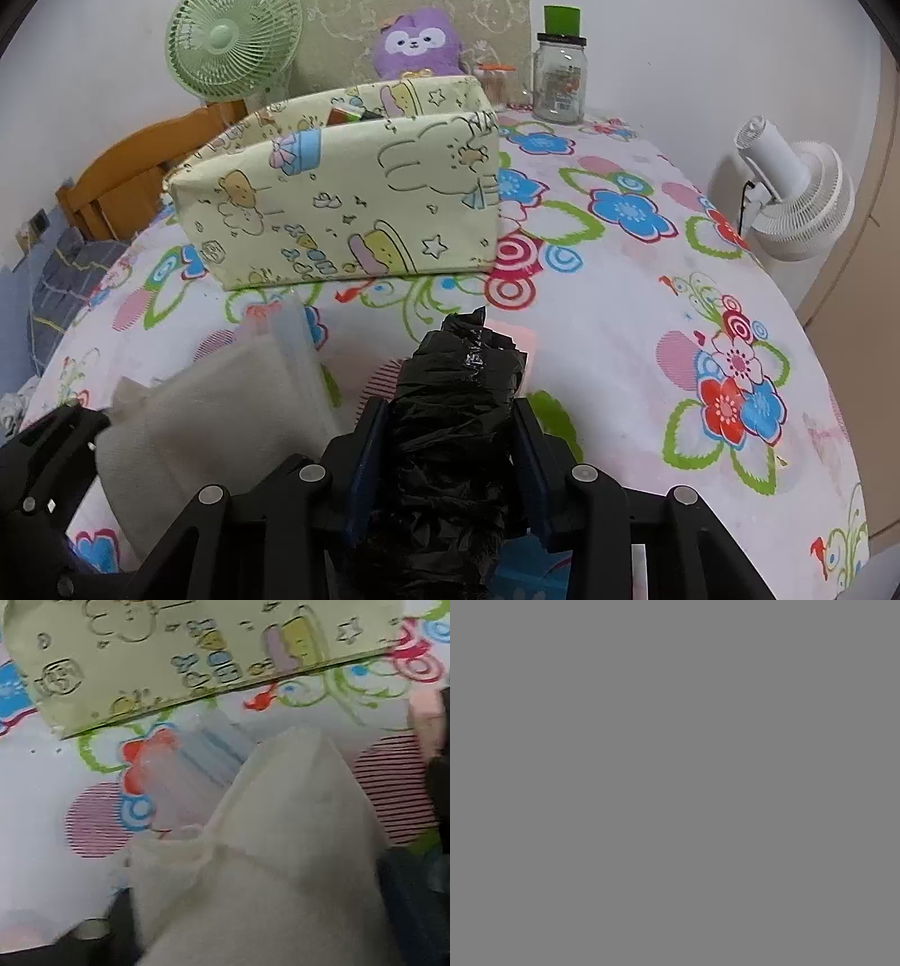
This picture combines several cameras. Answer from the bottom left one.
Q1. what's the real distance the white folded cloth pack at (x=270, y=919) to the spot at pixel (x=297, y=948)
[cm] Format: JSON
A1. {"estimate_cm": 0.9}

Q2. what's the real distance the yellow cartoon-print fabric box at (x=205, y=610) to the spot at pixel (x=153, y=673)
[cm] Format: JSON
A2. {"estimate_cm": 3.9}

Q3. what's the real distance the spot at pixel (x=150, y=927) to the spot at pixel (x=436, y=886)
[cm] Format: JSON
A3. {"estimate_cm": 6.3}

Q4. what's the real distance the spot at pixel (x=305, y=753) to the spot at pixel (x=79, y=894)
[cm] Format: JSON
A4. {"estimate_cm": 10.5}

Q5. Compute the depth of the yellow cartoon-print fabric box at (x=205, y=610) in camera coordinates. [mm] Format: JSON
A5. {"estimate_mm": 165}

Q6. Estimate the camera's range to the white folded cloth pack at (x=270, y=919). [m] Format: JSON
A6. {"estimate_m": 0.082}

